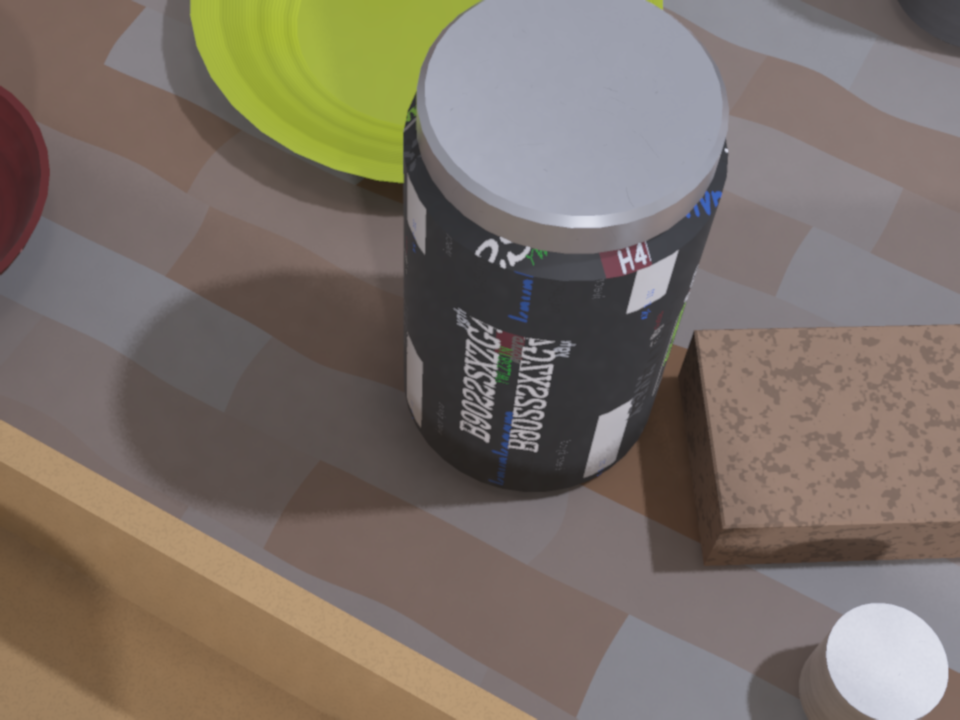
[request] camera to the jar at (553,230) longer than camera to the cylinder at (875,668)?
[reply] no
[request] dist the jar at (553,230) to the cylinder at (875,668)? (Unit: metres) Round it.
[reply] 0.17
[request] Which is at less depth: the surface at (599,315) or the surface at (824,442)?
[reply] surface at (599,315)
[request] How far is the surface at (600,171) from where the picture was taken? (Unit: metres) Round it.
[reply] 0.34
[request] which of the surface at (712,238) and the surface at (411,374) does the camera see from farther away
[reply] surface at (712,238)
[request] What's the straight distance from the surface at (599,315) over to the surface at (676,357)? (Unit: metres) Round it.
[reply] 0.13
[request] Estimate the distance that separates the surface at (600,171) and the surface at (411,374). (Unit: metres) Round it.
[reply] 0.13
